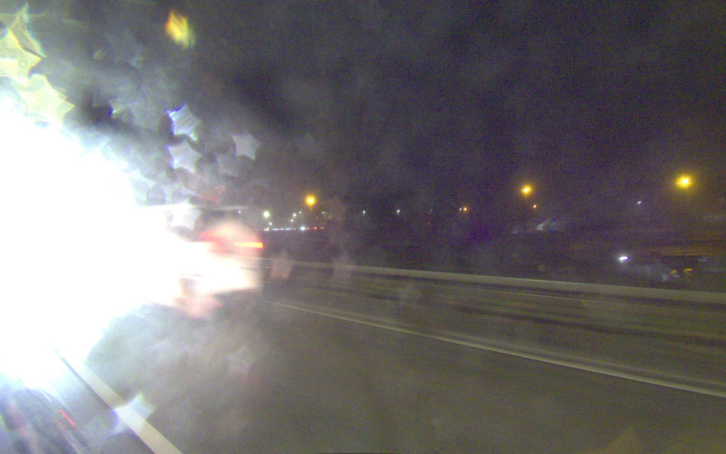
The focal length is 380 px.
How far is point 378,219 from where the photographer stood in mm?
15975

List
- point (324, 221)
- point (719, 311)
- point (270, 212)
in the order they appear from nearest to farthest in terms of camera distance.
point (719, 311)
point (270, 212)
point (324, 221)

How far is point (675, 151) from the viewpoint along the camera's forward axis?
34.4 ft

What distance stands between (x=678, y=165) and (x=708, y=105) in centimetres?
426

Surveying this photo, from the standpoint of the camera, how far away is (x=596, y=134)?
1147 centimetres

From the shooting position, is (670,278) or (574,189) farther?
(574,189)

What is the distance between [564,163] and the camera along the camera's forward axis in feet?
40.5

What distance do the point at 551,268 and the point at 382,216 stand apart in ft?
26.5

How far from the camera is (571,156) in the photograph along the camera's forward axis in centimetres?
1192

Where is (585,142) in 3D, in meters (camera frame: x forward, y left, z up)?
(11.91, -7.19, 2.57)

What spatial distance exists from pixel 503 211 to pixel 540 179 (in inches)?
90.6

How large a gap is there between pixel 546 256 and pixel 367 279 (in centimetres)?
657

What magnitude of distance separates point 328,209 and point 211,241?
1103 centimetres

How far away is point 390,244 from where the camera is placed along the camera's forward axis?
11772 millimetres

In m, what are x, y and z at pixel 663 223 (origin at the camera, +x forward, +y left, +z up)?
(9.15, -7.42, 0.07)

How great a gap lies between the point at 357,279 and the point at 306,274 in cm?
152

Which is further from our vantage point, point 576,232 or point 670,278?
point 576,232

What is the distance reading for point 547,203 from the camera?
11.5 m

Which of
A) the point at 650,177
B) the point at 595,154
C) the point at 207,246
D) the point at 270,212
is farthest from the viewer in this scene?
the point at 595,154

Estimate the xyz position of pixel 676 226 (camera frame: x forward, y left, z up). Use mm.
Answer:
(9005, -7613, -7)

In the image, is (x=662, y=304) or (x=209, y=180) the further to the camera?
(x=209, y=180)

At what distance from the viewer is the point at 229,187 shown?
225 inches

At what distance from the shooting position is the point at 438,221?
39.6 ft
